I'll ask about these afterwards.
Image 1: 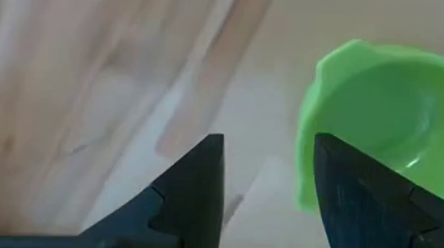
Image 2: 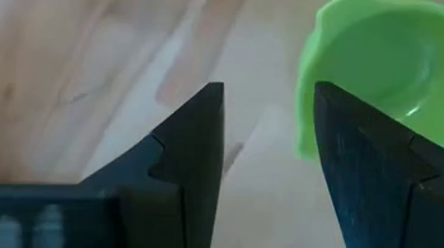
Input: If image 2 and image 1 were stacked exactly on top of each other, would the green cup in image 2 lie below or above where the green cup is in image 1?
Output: above
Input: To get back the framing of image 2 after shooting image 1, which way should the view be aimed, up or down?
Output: down
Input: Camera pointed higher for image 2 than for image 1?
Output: no
